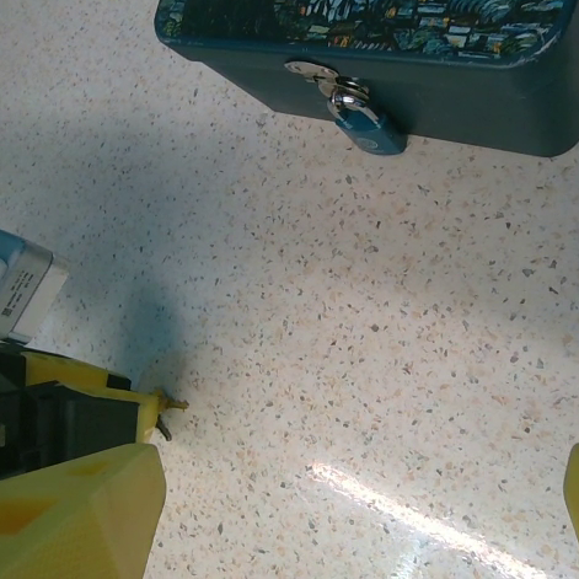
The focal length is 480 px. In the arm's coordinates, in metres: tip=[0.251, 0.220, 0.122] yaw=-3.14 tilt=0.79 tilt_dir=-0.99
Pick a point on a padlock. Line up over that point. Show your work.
Padlock: pixel (363, 123)
Spot straight below the gripper: (498, 419)
Error right in the picture: about -0.043 m
Error up in the picture: about 0.123 m
Picture right, in the arm's axes = (cos(yaw), sin(yaw)) = (cos(-3.14), sin(-3.14)) = (-1.000, -0.002)
Picture up, in the arm's axes = (-sin(yaw), cos(yaw)) = (0.002, -1.000)
Move = error right * picture right + error up * picture up = -0.043 * (-1.000, -0.002) + 0.123 * (0.002, -1.000) = (0.043, -0.123) m
Goal = tip + move = (0.251, 0.220) + (0.043, -0.123) = (0.294, 0.097) m
Distance to move = sqrt(0.043^2 + (-0.123)^2) = 0.130 m
Lined up to begin with (within 0.02 m)? 0.130 >= 0.02, so no
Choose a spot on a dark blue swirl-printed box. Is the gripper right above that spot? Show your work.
Dark blue swirl-printed box: pixel (477, 75)
Spot straight below the gripper: (498, 419)
Error right in the picture: about 0.017 m, ignoring height (the point only appears left of the landing spot because of the viewpoint)
Error up in the picture: about 0.101 m
Picture right, in the arm's axes = (cos(yaw), sin(yaw)) = (cos(-3.14), sin(-3.14)) = (-1.000, -0.002)
Picture up, in the arm's axes = (-sin(yaw), cos(yaw)) = (0.002, -1.000)
Move = error right * picture right + error up * picture up = 0.017 * (-1.000, -0.002) + 0.101 * (0.002, -1.000) = (-0.017, -0.101) m
Goal = tip + move = (0.251, 0.220) + (-0.017, -0.101) = (0.234, 0.119) m
Distance to move = sqrt((-0.017)^2 + (-0.101)^2) = 0.102 m
Lined up (within 0.02 m)? 0.102 >= 0.02, so no
